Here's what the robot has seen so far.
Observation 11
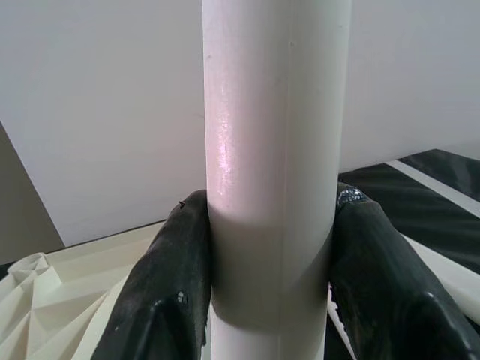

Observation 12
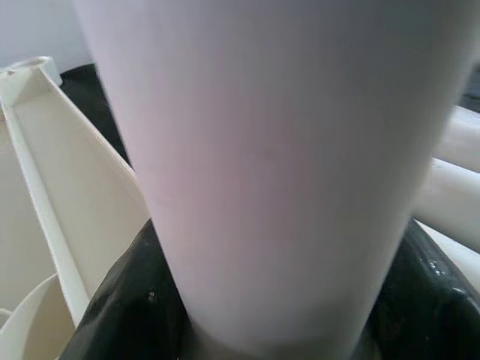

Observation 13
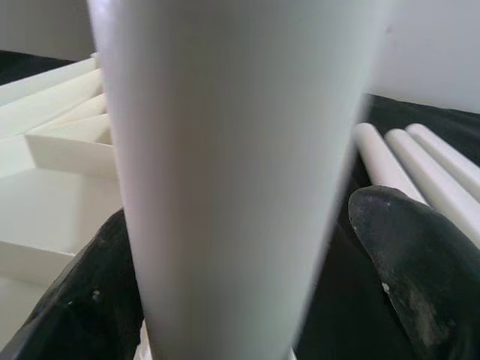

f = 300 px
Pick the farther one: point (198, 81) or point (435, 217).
point (435, 217)
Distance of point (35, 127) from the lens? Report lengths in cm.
29.0
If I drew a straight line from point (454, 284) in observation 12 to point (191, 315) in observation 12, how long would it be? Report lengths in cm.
5.2
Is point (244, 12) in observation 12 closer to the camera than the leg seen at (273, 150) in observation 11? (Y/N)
Y
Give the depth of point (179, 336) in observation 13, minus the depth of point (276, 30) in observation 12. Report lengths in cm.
2.3
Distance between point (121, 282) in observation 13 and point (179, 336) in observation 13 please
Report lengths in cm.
1.7
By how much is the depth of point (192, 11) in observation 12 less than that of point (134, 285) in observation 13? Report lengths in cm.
2.4
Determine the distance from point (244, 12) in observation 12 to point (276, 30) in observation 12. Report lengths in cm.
0.5
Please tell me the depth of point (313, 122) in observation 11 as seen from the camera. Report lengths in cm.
6.6
